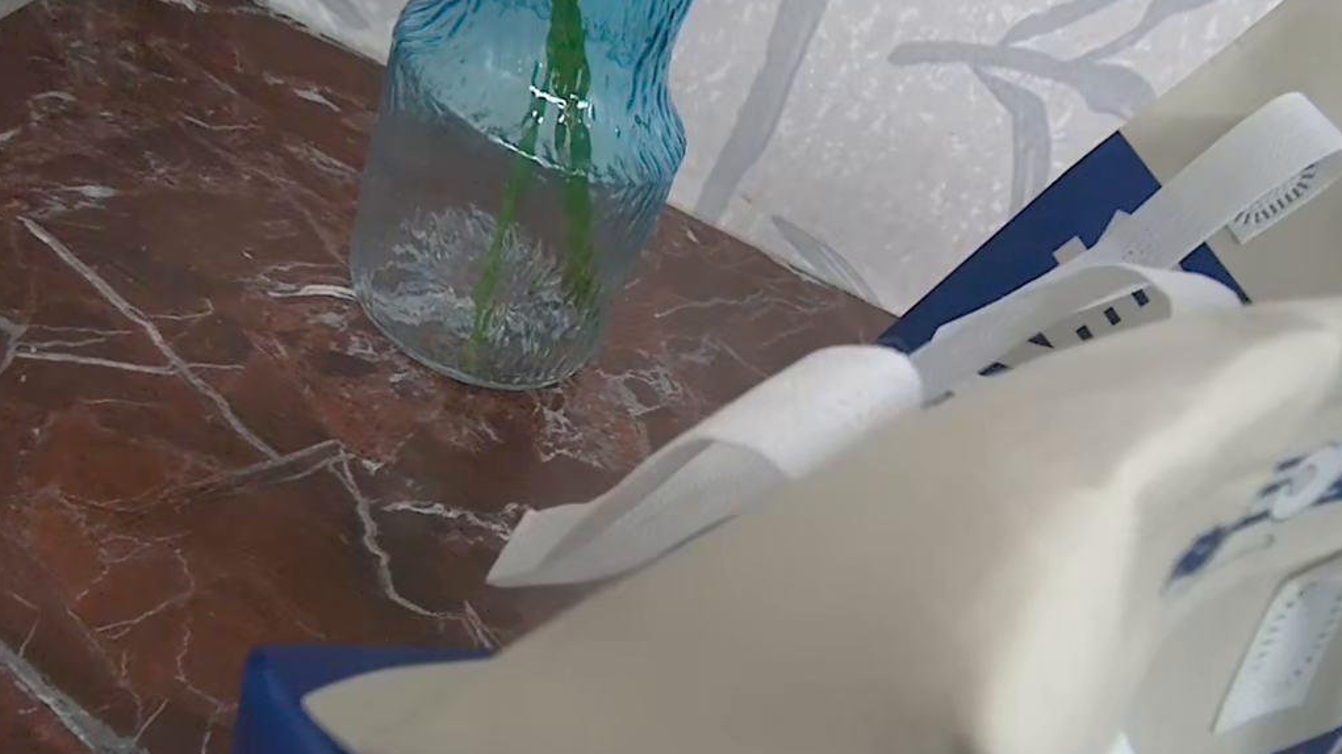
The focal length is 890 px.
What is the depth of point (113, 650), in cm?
26.3
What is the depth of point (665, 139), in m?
0.36
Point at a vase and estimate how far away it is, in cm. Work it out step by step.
Pixel: (530, 130)
Edges: (392, 39), (675, 172)
Size in the image = √((675 − 392)² + (172 − 39)²) = 313 px
Real size ≈ 11.7 cm
Distance from the camera = focal length × real size ÷ size in the image = 890 × 11.7 ÷ 313 = 33.3 cm
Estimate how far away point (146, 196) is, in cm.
38.1
